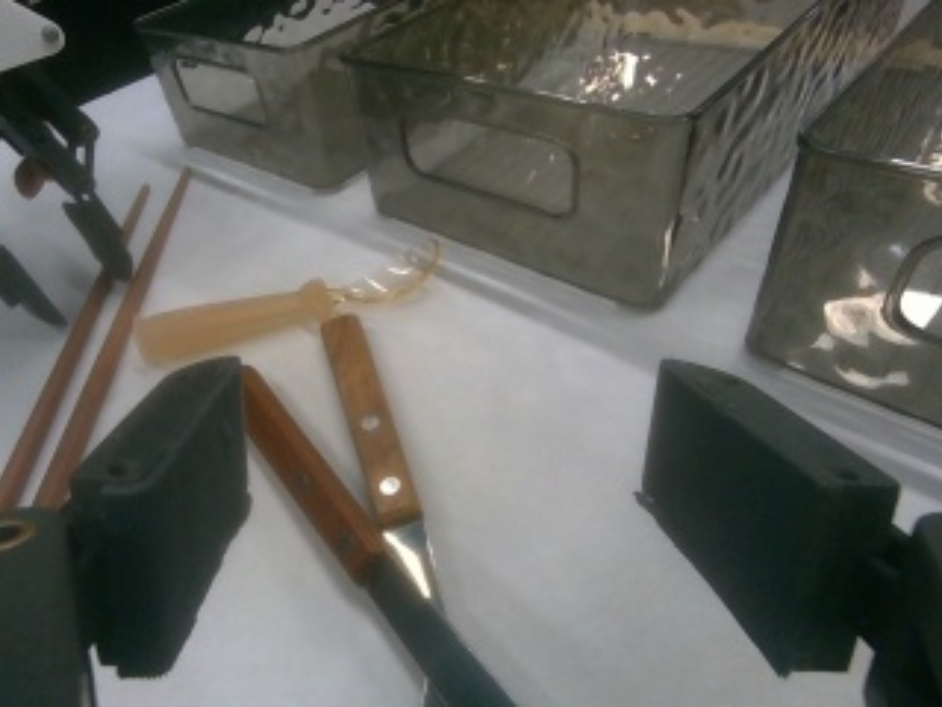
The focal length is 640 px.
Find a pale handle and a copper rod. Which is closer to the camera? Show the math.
Pale handle: at (178, 334), depth ≈ 25.9 cm
Copper rod: at (10, 490), depth ≈ 22.4 cm
Compare the depths: 22.4 < 25.9
Closer: copper rod
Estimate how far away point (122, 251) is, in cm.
29.8
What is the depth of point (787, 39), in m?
0.22
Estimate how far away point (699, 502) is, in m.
0.09
